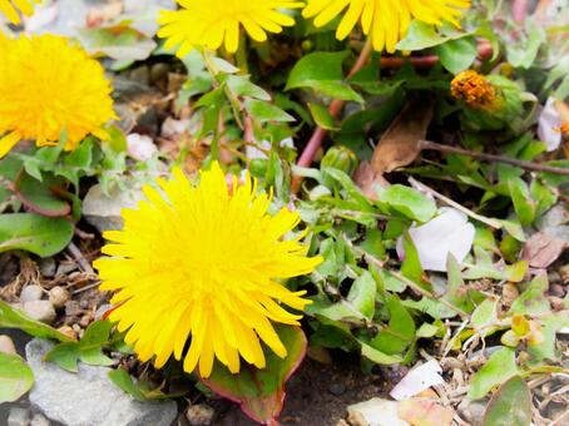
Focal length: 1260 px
Query: How far is the small pebble at (40, 311) from where the picture was taken (centimeters)?
Result: 25.0 centimetres.
Query: Check whether the distance from the camera to the flower stem at (334, 113) is below 17 centimetres. True or false?
Result: False.
Query: Say the depth of the yellow dandelion flower at (203, 273). I need it in centimeters.
Result: 22.3 centimetres.
